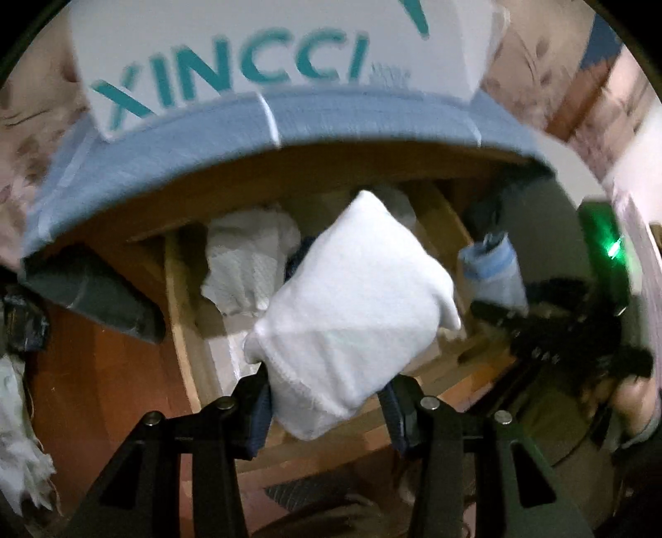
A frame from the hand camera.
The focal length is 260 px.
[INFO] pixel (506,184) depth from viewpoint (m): 0.287
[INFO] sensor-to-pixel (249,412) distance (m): 0.073
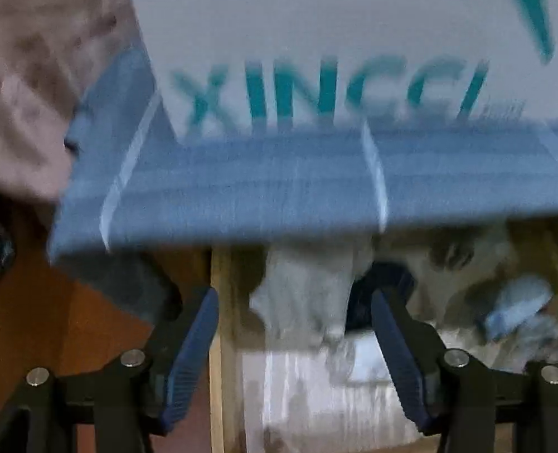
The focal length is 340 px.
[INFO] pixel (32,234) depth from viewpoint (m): 0.751
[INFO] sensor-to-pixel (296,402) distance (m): 0.309
